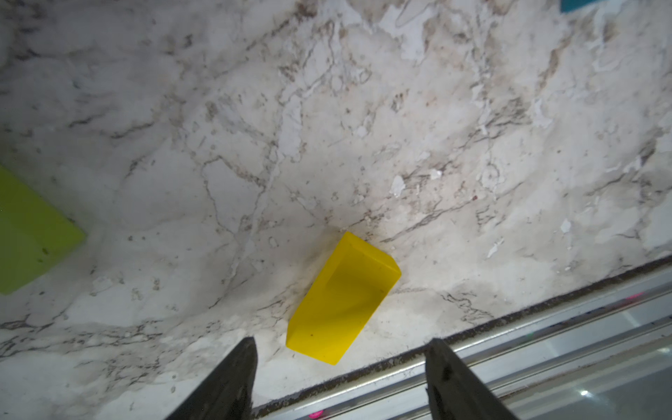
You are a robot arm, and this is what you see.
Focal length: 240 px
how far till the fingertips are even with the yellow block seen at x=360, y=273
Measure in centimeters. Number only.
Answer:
1.7
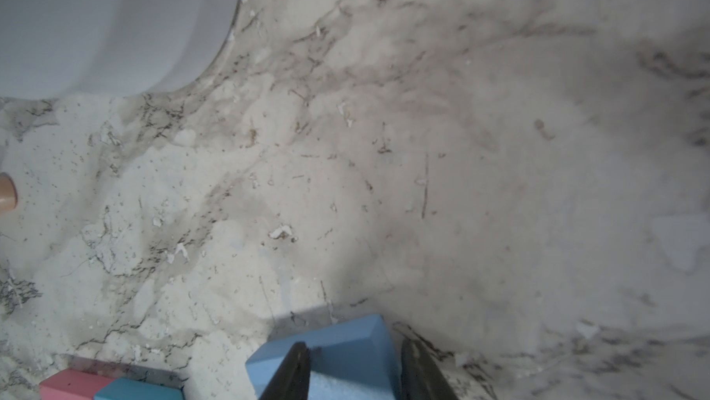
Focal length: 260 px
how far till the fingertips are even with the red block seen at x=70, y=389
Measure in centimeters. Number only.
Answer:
3.7
